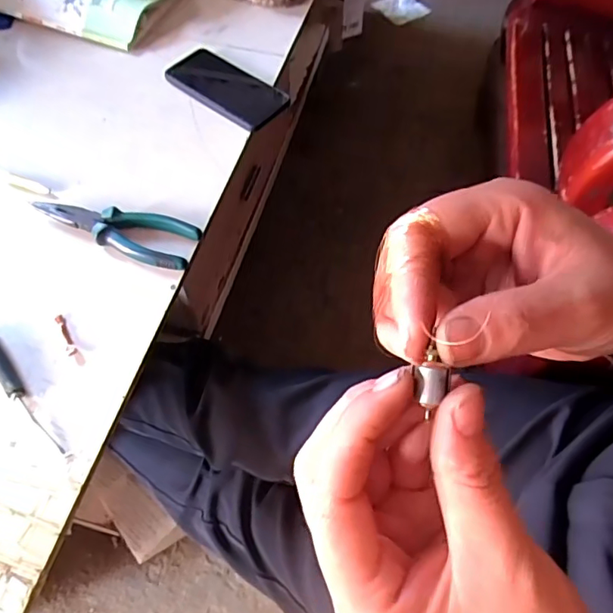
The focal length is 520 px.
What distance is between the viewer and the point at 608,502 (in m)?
0.374

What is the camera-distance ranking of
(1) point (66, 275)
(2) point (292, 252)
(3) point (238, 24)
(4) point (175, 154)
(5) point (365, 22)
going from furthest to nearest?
(5) point (365, 22) → (2) point (292, 252) → (3) point (238, 24) → (4) point (175, 154) → (1) point (66, 275)

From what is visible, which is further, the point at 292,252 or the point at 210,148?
the point at 292,252

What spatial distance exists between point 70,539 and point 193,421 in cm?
39.2

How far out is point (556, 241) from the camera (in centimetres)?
19.0

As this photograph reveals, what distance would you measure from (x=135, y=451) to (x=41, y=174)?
34.2cm

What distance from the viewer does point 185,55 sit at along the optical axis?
669 millimetres

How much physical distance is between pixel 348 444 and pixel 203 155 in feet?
1.693

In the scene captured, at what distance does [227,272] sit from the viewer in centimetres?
92.4

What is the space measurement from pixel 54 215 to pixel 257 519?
0.382 meters

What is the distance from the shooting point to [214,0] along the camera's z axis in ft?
2.417

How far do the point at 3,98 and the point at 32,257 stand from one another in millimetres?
250

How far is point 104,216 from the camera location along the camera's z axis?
1.759 feet

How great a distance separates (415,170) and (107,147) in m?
0.727

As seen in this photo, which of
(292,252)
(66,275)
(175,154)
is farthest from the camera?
(292,252)

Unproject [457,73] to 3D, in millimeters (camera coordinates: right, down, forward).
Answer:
(408, -629, 1416)

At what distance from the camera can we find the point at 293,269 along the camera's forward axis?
103.4 cm

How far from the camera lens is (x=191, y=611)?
2.486ft

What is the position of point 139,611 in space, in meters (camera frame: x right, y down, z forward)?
(-0.241, 0.440, 0.757)

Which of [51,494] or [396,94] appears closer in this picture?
[51,494]

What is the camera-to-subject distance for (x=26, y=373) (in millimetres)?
469

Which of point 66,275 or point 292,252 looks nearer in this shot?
point 66,275

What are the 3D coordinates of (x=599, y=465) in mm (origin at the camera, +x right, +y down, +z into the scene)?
(228, 123, 407)
